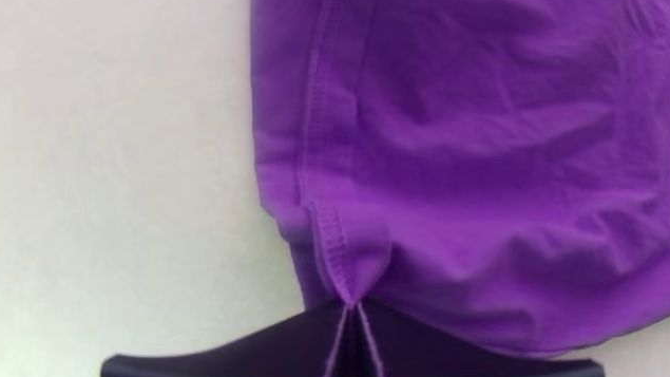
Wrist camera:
> Depth of the point at 76,43 from the viewer? Measure in millimetres.
That's 135 millimeters.
> what is distance of the point at 501,59 to the camera
Measure in millimetres.
146 millimeters, roughly.
> Report the depth value at the point at 627,82. Measure in millimetres.
146 millimeters.
> Estimate how far from the lens the point at 100,231 is. Measure in millimetres.
Approximately 139 millimeters.
